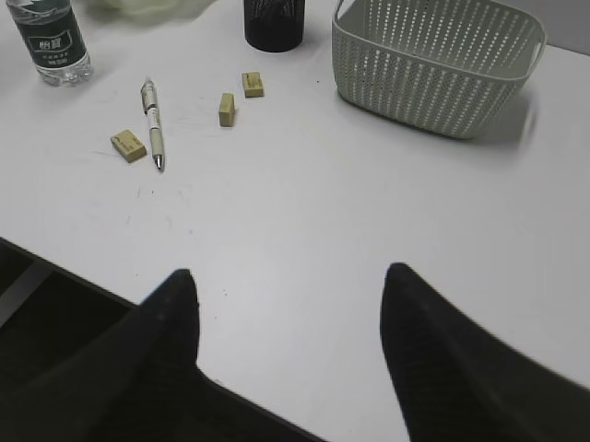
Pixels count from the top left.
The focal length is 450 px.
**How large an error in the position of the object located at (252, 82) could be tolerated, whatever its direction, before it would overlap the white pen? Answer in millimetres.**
96

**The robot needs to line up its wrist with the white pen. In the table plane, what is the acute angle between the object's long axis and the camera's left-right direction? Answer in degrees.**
74

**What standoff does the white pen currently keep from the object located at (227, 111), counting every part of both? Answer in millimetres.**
61

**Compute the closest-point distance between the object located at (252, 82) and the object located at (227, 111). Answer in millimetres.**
27

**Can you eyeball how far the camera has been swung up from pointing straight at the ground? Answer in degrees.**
37

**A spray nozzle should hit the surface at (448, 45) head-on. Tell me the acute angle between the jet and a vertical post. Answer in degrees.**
82

